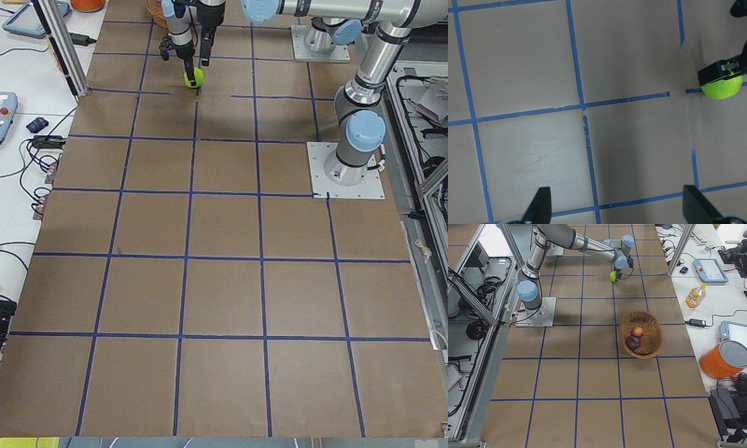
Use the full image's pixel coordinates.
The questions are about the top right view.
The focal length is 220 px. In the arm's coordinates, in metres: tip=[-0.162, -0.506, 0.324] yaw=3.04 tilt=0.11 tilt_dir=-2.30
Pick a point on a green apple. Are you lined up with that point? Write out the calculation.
Green apple: at (722, 86)
Going straight down, the gripper lands at: (595, 135)
Error right in the picture ≈ 0.249 m
Error up in the picture ≈ 0.099 m
Picture right, in the arm's axes = (cos(yaw), sin(yaw)) = (cos(3.04), sin(3.04)) = (-0.995, 0.101)
Picture up, in the arm's axes = (-sin(yaw), cos(yaw)) = (-0.101, -0.995)
Move = error right × picture right + error up × picture up = 0.249 × (-0.995, 0.101) + 0.099 × (-0.101, -0.995) = (-0.258, -0.073) m
Goal = tip + move = (-0.162, -0.506) + (-0.258, -0.073) = (-0.420, -0.579) m
Distance to move = √((-0.258)² + (-0.073)²) = 0.268 m
Lined up (within 0.02 m)? 0.268 ≥ 0.02, so no
